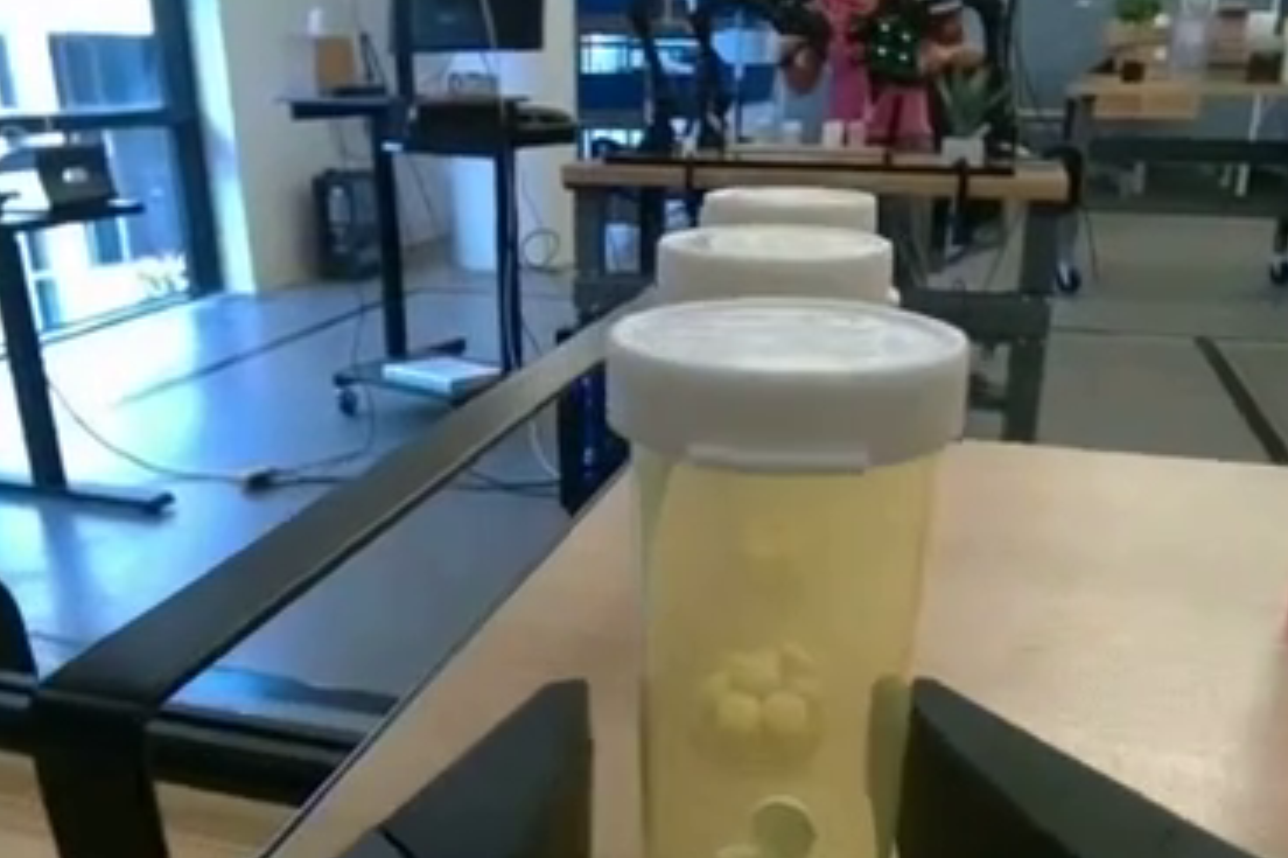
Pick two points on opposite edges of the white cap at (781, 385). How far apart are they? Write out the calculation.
Actual size ≈ 2.6 cm
Endpoints: (610, 385), (967, 385)
Size in pixels = 967 - 610 = 357 px
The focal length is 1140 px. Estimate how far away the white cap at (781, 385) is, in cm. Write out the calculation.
Depth = focal length * actual size / size in pixels = 1140 * 2.6 / 357 = 8.3 cm
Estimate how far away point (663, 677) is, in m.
0.09
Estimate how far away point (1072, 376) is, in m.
4.06
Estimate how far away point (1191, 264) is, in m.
5.30
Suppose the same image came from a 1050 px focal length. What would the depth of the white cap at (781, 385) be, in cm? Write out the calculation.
Depth = focal length * actual size / size in pixels = 1050 * 2.6 / 357 = 7.6 cm
